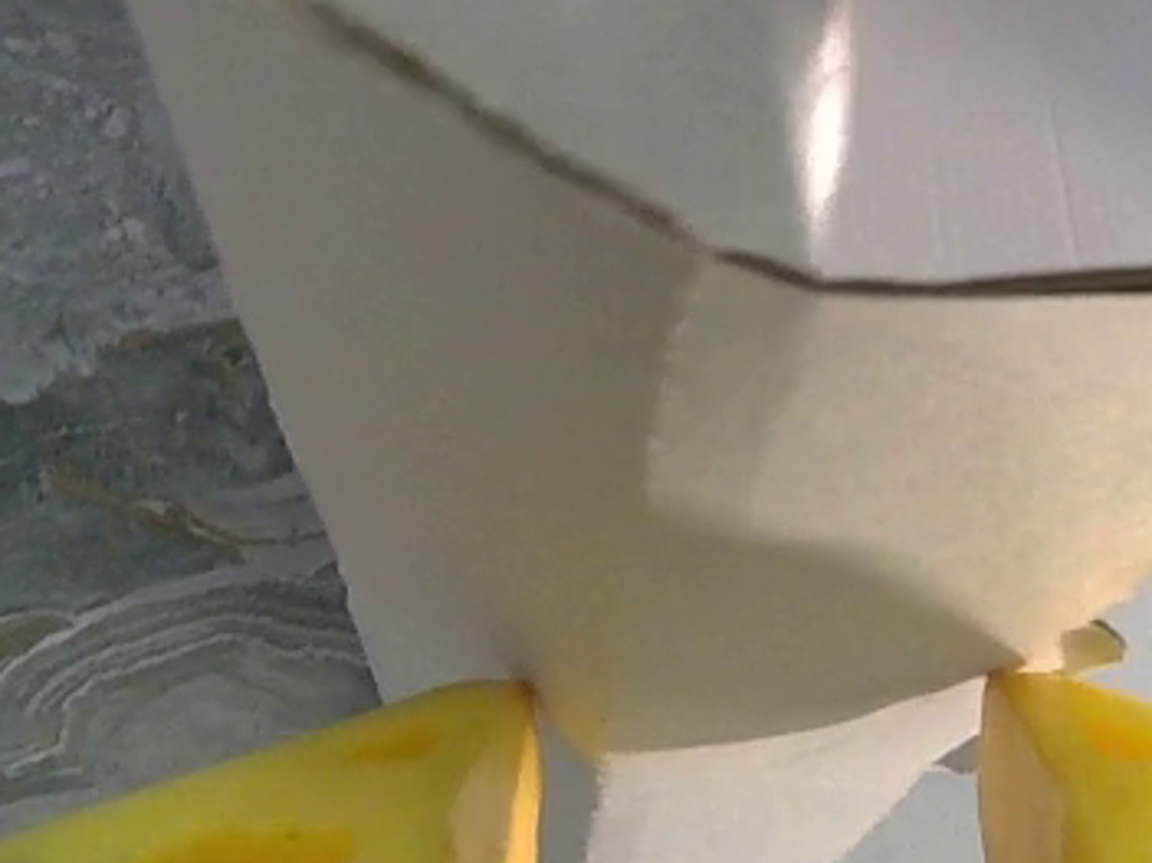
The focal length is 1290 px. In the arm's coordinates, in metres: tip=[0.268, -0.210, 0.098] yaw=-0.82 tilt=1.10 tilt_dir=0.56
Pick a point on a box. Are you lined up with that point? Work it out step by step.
Box: pixel (654, 231)
Where the gripper would land if lowered vertically: (752, 749)
Gap right in the picture ≈ -0.022 m
Gap up in the picture ≈ 0.007 m
Picture right, in the arm's axes = (cos(yaw), sin(yaw)) = (cos(-0.82), sin(-0.82)) = (0.682, -0.731)
Picture up, in the arm's axes = (-sin(yaw), cos(yaw)) = (0.731, 0.682)
Move = gap right × picture right + gap up × picture up = -0.022 × (0.682, -0.731) + 0.007 × (0.731, 0.682) = (-0.010, 0.021) m
New position = tip + move = (0.268, -0.210) + (-0.010, 0.021) = (0.258, -0.189) m
Length of the move = √((-0.010)² + 0.021²) = 0.023 m
Lined up (within 0.02 m)? 0.023 ≥ 0.02, so no
